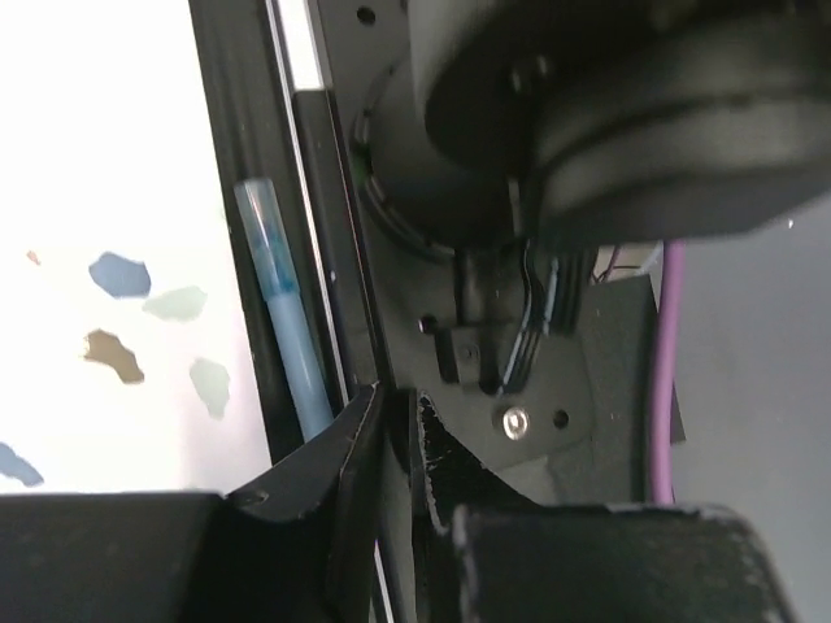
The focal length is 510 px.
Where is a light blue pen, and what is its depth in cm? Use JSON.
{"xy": [257, 204], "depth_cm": 15.9}
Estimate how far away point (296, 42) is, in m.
0.16
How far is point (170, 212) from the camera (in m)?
0.15
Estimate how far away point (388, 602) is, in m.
0.16
